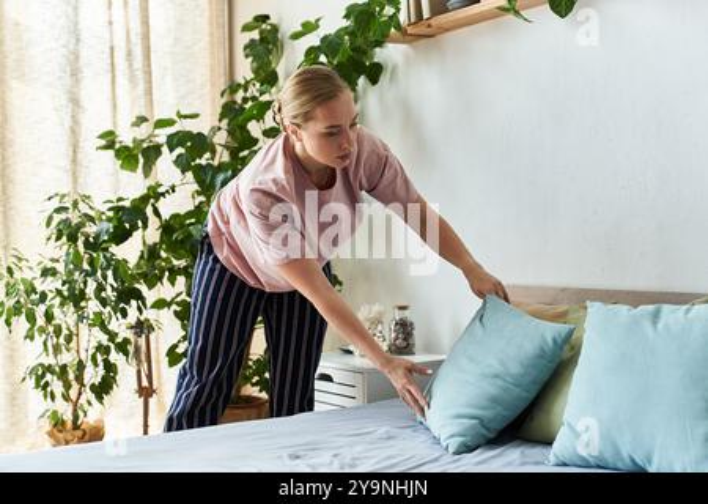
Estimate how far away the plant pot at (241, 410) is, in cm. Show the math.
Edge pixels: (222, 417), (268, 412)
Real size: about 16.8 cm
Size in the image = sqrt((268 - 222)^2 + (417 - 412)^2) = 46 px
Focal length: about 990 px
Distance from the camera = focal length * real size / size in the image = 990 * 16.8 / 46 = 361.6 cm
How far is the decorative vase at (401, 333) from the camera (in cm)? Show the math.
Edge pixels: (401, 304), (401, 355)
Real size: about 16.4 cm
Size in the image = 355 - 304 = 51 px
Distance from the camera = focal length * real size / size in the image = 990 * 16.4 / 51 = 318.4 cm
